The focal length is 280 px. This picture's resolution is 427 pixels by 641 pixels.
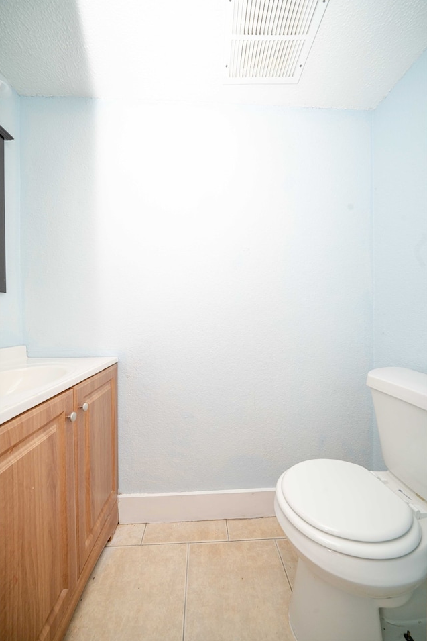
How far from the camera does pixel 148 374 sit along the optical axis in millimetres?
1460

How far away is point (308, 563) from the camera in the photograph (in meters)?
0.80

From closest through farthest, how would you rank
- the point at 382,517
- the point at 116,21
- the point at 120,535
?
the point at 382,517
the point at 116,21
the point at 120,535

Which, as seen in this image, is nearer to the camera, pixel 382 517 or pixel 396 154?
pixel 382 517

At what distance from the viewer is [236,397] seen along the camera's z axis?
4.89ft

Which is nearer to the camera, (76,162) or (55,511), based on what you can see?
(55,511)

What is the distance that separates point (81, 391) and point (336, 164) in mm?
1657

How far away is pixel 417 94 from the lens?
124 centimetres

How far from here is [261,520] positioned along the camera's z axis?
1470mm

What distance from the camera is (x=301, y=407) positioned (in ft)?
4.95

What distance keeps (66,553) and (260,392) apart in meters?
1.00

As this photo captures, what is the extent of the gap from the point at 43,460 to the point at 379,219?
1.77 meters

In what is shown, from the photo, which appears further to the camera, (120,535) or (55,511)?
(120,535)

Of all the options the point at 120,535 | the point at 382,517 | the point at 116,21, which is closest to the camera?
the point at 382,517

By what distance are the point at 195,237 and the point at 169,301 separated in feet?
1.19

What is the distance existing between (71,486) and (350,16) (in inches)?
76.8

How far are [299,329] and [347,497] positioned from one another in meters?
0.80

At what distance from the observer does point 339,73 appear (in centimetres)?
130

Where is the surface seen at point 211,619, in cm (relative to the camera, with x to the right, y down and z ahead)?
(-1, 104, 97)

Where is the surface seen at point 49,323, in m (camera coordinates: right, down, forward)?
(-0.83, 0.01, 1.43)

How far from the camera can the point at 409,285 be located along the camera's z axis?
1299 mm

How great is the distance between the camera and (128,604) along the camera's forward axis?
1.03 m

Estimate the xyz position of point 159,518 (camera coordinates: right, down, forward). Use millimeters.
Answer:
(-278, 1024, 1451)
